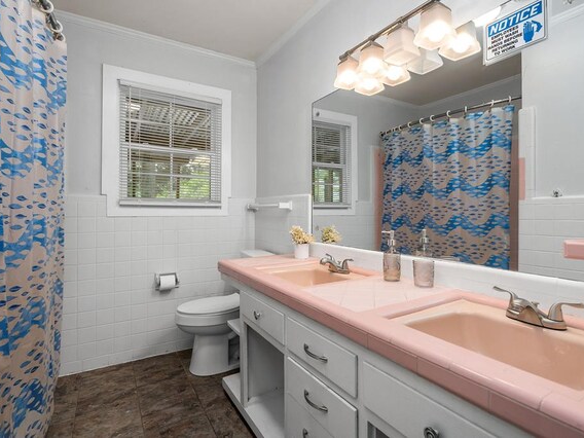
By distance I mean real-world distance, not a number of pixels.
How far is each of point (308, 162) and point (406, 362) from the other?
1.70 m

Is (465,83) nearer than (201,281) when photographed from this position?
Yes

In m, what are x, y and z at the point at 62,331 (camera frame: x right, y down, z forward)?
(-1.68, 0.82, 2.28)

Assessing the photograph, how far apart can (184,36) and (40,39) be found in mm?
1200

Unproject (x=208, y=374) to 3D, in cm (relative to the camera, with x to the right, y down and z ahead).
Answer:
(-60, 112, 224)

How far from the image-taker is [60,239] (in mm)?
1897

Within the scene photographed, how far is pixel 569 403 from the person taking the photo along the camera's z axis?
1.62 ft

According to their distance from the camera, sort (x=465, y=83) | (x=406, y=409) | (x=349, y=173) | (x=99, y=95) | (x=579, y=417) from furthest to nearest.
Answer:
(x=99, y=95) → (x=349, y=173) → (x=465, y=83) → (x=406, y=409) → (x=579, y=417)

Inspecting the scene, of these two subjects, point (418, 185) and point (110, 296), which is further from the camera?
point (110, 296)

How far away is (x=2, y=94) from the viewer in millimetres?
1262

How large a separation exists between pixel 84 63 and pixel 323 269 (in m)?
2.32

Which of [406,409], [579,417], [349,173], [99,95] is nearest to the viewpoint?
[579,417]

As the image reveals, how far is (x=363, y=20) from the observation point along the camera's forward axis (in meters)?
1.76

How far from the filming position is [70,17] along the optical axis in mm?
2269

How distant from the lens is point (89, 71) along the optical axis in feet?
7.67

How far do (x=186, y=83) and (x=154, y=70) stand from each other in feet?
0.84

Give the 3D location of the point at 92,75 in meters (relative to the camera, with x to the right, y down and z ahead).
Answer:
(-1.50, -1.08, 2.34)

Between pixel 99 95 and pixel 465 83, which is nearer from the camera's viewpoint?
pixel 465 83

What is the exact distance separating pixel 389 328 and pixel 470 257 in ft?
2.11

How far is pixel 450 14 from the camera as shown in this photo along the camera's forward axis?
1.29 meters

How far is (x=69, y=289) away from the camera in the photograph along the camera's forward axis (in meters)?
2.30

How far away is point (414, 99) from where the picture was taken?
149 cm

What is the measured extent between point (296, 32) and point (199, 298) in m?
2.31
